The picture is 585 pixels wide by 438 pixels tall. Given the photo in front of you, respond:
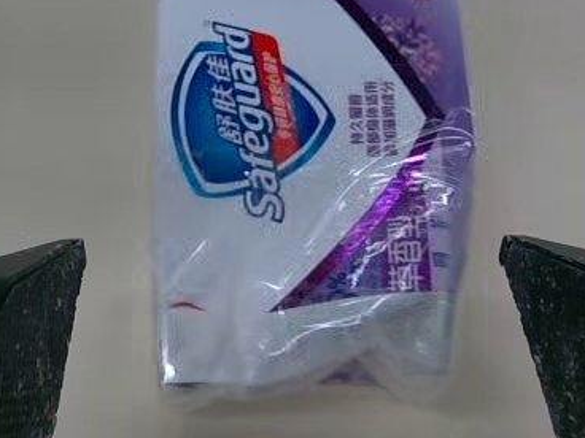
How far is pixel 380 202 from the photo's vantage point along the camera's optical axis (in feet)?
0.390

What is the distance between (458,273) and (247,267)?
4.1 centimetres

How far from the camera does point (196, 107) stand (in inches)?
4.77

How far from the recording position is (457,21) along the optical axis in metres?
0.133

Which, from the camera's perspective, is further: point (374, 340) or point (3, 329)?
point (374, 340)

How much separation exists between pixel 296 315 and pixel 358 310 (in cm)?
1.1

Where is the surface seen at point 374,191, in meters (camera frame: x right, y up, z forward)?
(0.015, 0.005, 0.120)

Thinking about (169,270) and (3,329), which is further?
(169,270)

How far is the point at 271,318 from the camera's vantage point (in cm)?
11.4

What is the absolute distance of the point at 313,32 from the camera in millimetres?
128

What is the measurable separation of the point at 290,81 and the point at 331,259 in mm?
36

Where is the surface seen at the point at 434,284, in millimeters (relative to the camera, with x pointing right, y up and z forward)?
(26, -12, 117)

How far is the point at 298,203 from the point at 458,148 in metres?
0.033

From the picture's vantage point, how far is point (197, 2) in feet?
0.419

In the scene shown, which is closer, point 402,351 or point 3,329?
point 3,329

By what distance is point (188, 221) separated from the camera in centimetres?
11.8

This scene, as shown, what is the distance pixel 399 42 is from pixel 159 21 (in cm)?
4.9

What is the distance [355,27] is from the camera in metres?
0.130

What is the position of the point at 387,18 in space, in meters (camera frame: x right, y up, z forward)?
(0.019, 0.042, 0.131)

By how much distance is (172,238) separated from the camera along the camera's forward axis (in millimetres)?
117
